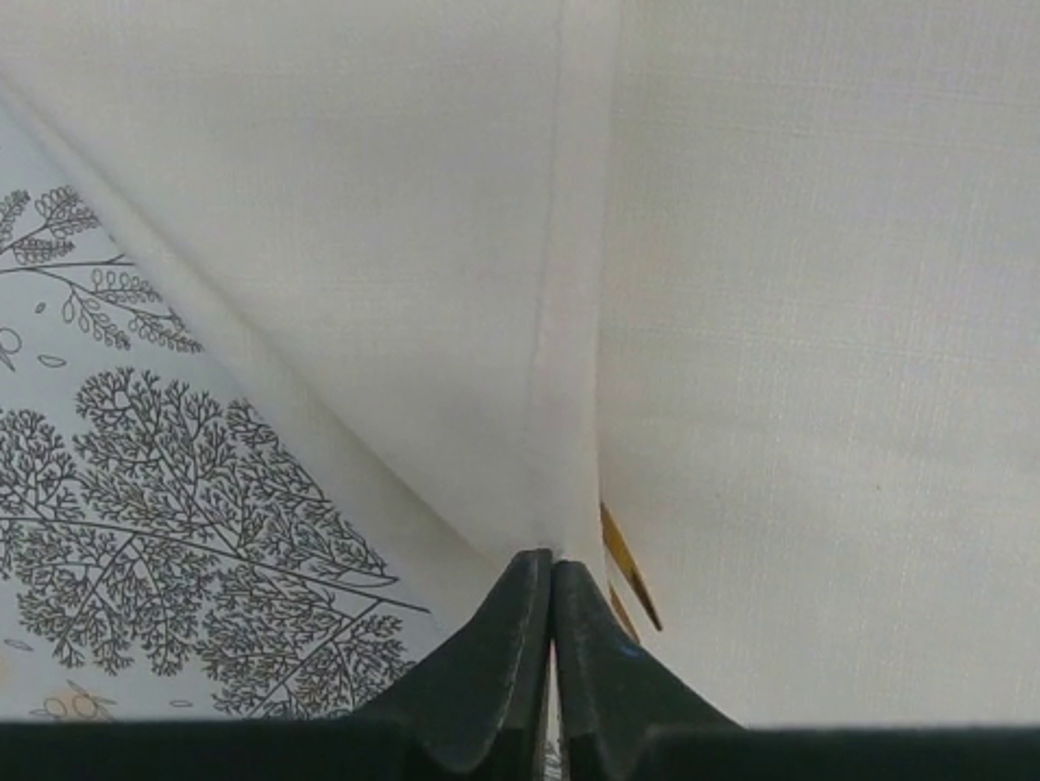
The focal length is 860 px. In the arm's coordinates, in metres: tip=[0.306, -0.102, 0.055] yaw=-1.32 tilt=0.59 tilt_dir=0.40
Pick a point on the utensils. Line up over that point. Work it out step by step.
Utensils: pixel (618, 540)
Going straight down, the gripper lands at: (568, 517)
Gap right in the image ≈ 0.010 m
Gap up in the image ≈ -0.006 m
Image right, in the arm's axes = (cos(yaw), sin(yaw)) = (cos(-1.32), sin(-1.32)) = (0.248, -0.969)
Image up, in the arm's axes = (-sin(yaw), cos(yaw)) = (0.969, 0.248)
Move = gap right × image right + gap up × image up = 0.010 × (0.248, -0.969) + (-0.006) × (0.969, 0.248) = (-0.003, -0.011) m
Goal = tip + move = (0.306, -0.102) + (-0.003, -0.011) = (0.303, -0.113) m
Length of the move = √((-0.003)² + (-0.011)²) = 0.011 m
Lined up before moving (within 0.02 m)? 0.011 < 0.02, so yes
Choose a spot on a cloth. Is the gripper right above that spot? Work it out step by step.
Cloth: pixel (860, 273)
Going straight down, the gripper lands at: (568, 517)
Gap right in the image ≈ 0.054 m
Gap up in the image ≈ 0.051 m
Image right, in the arm's axes = (cos(yaw), sin(yaw)) = (cos(-1.32), sin(-1.32)) = (0.248, -0.969)
Image up, in the arm's axes = (-sin(yaw), cos(yaw)) = (0.969, 0.248)
Move = gap right × image right + gap up × image up = 0.054 × (0.248, -0.969) + 0.051 × (0.969, 0.248) = (0.063, -0.040) m
Goal = tip + move = (0.306, -0.102) + (0.063, -0.040) = (0.369, -0.142) m
Length of the move = √(0.063² + (-0.040)²) = 0.075 m
Lined up (within 0.02 m)? 0.075 ≥ 0.02, so no
